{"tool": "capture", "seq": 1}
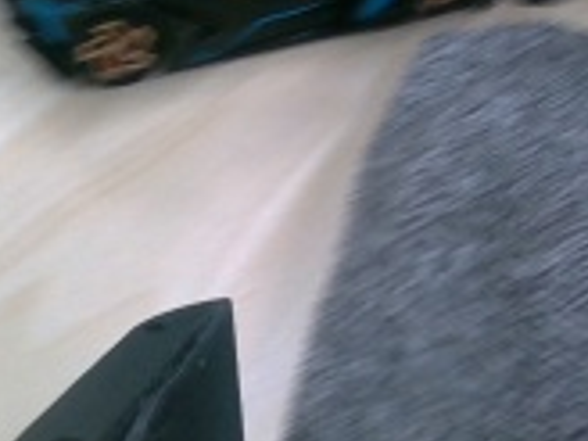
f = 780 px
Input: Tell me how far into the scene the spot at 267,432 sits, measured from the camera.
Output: about 15.8 cm
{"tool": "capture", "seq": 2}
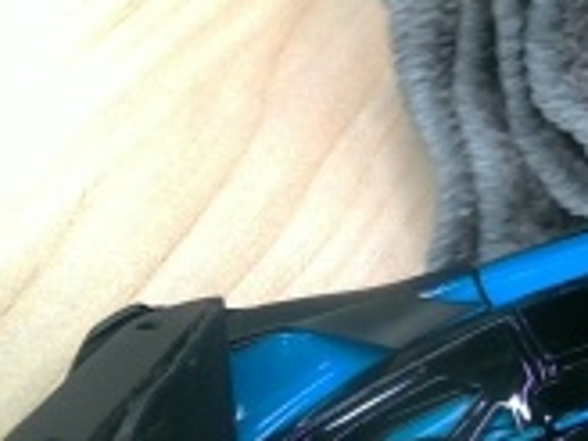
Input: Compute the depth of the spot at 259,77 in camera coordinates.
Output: about 17.4 cm
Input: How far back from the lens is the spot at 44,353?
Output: about 14.2 cm
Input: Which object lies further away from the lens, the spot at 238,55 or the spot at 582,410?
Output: the spot at 238,55
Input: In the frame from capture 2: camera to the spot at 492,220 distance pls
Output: about 13.8 cm
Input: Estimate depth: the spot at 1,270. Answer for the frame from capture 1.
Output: about 18.2 cm
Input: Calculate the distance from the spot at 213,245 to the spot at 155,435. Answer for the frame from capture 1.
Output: about 11.4 cm
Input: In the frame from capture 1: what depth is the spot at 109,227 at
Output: about 18.8 cm
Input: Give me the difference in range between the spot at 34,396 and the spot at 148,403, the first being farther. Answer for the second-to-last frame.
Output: about 8.9 cm
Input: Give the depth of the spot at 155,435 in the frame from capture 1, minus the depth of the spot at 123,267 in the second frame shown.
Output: -7.8 cm
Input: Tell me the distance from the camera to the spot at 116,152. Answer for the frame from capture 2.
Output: about 16.5 cm
